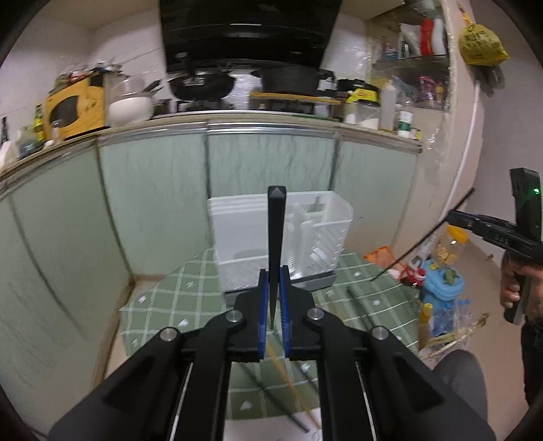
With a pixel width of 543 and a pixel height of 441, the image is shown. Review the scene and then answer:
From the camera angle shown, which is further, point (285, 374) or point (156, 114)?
point (156, 114)

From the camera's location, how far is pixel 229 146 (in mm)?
648

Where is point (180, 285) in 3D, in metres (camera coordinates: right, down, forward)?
(-0.190, 0.126, 0.394)

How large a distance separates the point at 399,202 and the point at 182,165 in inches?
36.85

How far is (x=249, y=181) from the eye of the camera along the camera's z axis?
0.720 metres

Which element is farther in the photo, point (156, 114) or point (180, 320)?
point (156, 114)

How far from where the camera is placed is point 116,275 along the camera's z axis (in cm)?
72.3

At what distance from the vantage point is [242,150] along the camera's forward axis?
662 millimetres

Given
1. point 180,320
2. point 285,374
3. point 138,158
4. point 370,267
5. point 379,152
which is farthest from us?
point 379,152

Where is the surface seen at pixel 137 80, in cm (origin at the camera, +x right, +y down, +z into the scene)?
(-48.9, -52.8, 50.5)

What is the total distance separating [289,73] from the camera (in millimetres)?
723

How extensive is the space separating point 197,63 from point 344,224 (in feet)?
3.852

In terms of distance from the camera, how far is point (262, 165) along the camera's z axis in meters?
0.698

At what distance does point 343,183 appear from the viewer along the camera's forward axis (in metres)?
0.757

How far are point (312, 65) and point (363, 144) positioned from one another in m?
0.663

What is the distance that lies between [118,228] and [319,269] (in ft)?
2.677

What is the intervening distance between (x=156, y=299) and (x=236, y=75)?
119.5cm

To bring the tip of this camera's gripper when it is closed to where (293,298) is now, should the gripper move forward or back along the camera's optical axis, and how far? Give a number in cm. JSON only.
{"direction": "back", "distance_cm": 4.0}

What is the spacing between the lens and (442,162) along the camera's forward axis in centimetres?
59.7

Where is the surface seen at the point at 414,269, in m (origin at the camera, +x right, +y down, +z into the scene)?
(0.667, 0.208, 0.794)

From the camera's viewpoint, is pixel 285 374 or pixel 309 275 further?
pixel 309 275

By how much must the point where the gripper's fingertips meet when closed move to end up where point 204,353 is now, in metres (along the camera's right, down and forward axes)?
(-0.022, 0.008, -0.073)

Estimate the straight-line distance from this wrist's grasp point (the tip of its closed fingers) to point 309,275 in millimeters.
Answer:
290

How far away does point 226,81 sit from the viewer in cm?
73.6

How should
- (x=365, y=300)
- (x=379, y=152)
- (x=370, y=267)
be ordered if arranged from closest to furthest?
(x=365, y=300), (x=370, y=267), (x=379, y=152)

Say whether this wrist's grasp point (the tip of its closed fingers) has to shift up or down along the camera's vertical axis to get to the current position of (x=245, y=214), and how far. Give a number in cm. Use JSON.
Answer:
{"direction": "up", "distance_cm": 5.1}

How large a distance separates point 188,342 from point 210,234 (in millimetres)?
767
